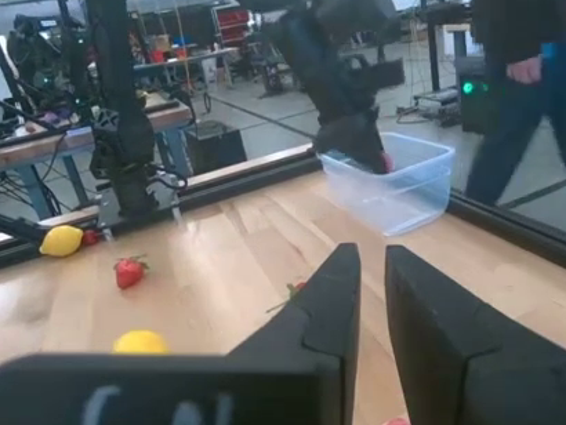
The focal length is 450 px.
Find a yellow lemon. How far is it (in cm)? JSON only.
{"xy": [140, 341], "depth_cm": 38.4}
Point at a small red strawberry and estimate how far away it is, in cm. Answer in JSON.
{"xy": [130, 269], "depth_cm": 55.7}
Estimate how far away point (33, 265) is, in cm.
67.1
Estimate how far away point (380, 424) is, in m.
0.309
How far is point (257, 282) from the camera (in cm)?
51.0
